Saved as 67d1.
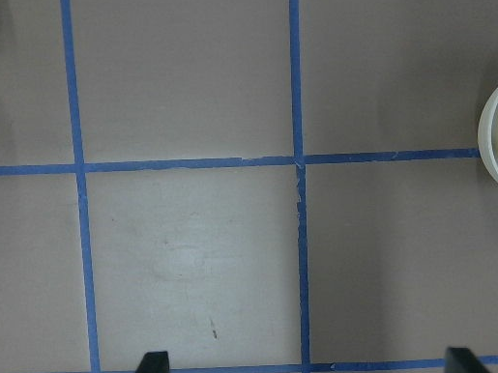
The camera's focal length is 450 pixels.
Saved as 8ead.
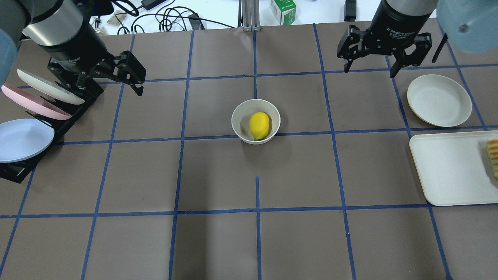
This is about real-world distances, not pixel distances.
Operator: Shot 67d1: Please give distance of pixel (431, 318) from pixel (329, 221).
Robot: 16.1 centimetres
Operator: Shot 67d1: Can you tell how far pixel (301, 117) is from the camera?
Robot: 47.9 centimetres
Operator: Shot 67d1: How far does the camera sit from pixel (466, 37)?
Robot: 46.6 centimetres
